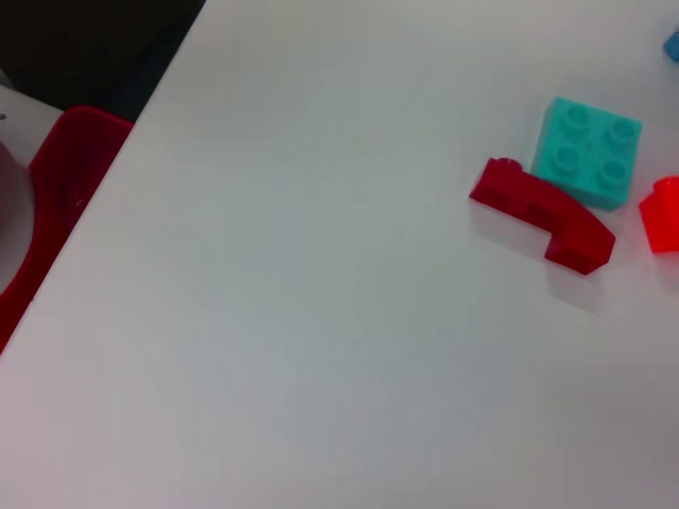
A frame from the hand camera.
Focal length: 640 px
Please tell me the depth of the teal block near (585,148) as seen from the camera.
About 21.6 centimeters.
Give me the depth of the curved red block near (541,215).
About 20.9 centimeters.
Compute the depth of the spot at (445,462) in camera coordinates.
About 19.3 centimeters.
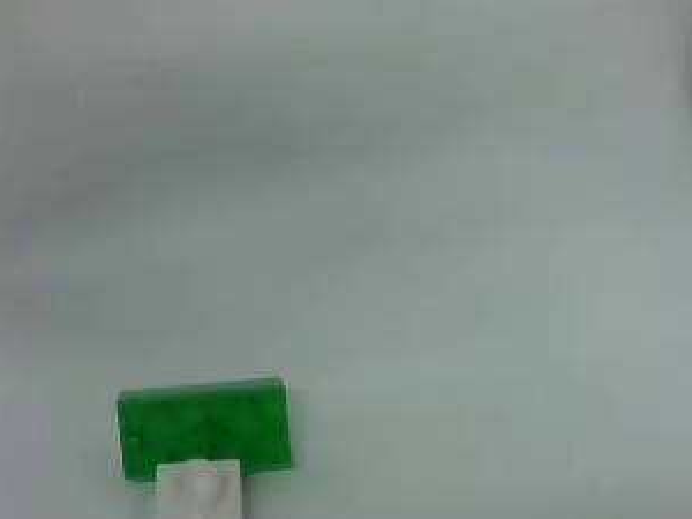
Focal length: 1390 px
Please tell me the depth of the spot at (211,331) as seen from the camera.
About 29.4 centimeters.
Give me the depth of the green block near (201,432).
About 25.8 centimeters.
Compute the depth of the spot at (460,199) in camera coordinates.
About 32.5 centimeters.
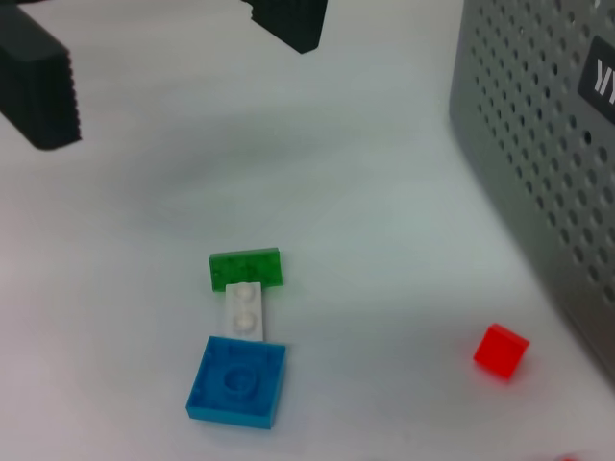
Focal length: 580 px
Please tell me the depth of the spot at (315,90) as seen from the camera.
About 37.9 centimeters.
Give me the depth of the blue block near (237,381).
About 22.1 centimeters.
Compute the depth of the spot at (420,396) in camera coordinates.
About 22.9 centimeters.
